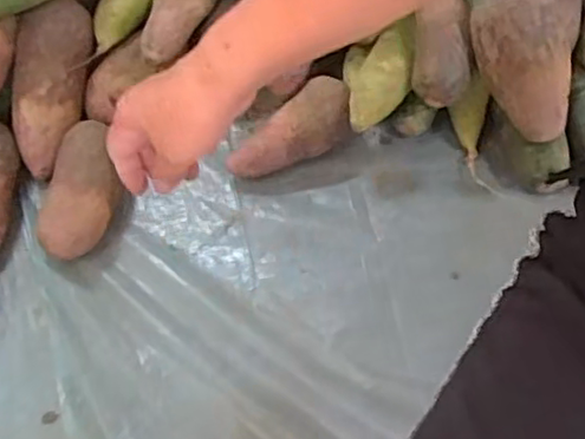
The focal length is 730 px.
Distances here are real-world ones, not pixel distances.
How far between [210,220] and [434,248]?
228mm

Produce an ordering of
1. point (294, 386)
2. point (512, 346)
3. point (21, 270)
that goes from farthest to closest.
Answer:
1. point (21, 270)
2. point (294, 386)
3. point (512, 346)

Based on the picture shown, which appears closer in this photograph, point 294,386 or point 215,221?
point 294,386

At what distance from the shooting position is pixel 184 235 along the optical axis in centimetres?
74.7

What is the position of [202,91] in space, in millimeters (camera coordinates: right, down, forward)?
(-53, -76, 434)

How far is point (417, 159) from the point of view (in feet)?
2.578

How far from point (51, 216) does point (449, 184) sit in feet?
1.313

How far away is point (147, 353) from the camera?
67.8 centimetres

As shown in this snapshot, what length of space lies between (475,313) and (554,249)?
1.058 feet

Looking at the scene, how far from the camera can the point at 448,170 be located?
2.540ft

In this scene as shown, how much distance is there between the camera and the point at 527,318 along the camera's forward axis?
34.5 centimetres

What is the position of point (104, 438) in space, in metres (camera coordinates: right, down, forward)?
(-0.162, 0.190, 0.639)

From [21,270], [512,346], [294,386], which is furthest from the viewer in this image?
[21,270]

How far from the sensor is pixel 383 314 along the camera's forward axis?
0.697 metres

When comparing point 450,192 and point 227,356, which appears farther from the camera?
point 450,192

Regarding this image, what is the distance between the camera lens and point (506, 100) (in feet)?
2.287

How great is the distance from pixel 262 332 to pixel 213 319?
49 millimetres

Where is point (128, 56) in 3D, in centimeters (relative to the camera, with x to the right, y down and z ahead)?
(-17.6, -17.5, 78.8)

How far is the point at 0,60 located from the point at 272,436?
1.504 ft

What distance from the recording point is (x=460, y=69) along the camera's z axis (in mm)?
702

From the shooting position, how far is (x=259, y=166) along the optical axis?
753 millimetres

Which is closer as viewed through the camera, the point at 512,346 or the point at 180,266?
the point at 512,346

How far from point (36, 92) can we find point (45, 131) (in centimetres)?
4.1
